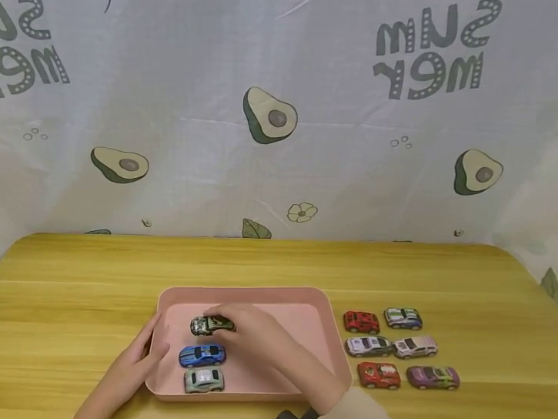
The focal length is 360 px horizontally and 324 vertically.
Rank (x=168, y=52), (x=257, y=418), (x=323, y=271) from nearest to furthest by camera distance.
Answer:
(x=257, y=418), (x=168, y=52), (x=323, y=271)

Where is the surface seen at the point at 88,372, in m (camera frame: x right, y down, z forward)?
(-0.261, 0.250, 0.460)

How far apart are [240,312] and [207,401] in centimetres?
13.3

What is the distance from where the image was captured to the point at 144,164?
615 millimetres

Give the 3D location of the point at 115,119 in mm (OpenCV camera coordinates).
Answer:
(-255, -157, 532)

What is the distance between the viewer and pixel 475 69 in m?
0.555

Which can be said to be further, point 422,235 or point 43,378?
point 422,235

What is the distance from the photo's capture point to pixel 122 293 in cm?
57.7

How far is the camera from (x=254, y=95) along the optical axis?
544 millimetres

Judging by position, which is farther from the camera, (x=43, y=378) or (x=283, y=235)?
(x=283, y=235)

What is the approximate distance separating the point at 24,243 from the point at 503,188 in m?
0.886

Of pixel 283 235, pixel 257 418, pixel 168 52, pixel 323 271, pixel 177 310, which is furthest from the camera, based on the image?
pixel 283 235

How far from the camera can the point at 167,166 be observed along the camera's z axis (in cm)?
62.1

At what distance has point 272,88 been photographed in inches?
21.32

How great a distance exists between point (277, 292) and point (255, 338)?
0.158 metres

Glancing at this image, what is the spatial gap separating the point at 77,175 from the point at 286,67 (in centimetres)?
39.8

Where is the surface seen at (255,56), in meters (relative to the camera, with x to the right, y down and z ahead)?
(-0.035, -0.241, 0.514)

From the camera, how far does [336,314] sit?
59.0 cm

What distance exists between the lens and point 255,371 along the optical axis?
0.506 metres

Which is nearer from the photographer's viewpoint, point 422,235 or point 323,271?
point 323,271

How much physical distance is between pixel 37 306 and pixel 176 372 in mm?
270

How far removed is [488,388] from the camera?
0.518 metres

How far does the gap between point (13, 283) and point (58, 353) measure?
188 millimetres
